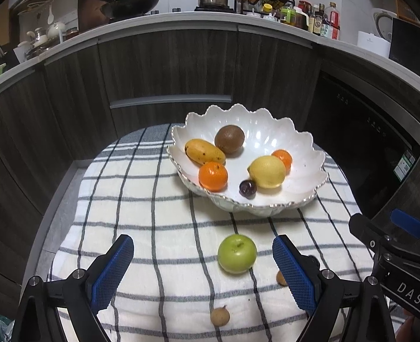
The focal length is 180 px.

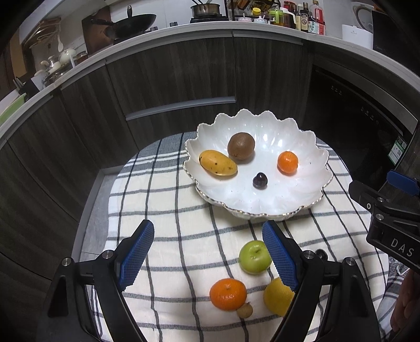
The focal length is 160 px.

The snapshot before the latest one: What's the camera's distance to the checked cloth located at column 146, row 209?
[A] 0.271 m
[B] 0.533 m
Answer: [A]
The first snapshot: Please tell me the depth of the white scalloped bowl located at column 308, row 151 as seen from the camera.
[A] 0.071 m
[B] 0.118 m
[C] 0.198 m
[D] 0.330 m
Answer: [D]
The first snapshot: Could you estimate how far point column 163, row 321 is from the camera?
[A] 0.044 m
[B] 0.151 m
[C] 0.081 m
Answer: [B]
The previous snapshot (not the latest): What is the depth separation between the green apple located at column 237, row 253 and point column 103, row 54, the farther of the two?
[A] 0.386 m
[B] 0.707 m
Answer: [A]
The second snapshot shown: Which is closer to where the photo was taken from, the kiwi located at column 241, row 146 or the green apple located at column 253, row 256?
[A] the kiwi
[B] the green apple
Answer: [B]
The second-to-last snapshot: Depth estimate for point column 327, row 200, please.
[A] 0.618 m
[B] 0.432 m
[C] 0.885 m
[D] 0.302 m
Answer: [D]
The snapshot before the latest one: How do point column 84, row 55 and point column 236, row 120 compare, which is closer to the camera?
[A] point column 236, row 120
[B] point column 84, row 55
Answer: [A]
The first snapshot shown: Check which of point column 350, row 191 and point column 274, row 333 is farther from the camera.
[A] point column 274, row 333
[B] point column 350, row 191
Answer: [B]
